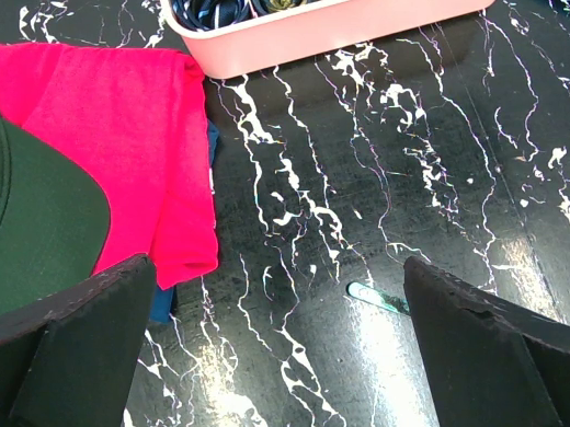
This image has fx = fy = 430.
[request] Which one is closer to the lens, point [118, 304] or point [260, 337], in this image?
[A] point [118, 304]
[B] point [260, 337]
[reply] A
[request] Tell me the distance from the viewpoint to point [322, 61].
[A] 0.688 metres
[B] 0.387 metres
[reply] B
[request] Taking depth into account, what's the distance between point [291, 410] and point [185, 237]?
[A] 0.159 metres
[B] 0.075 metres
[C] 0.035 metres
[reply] A
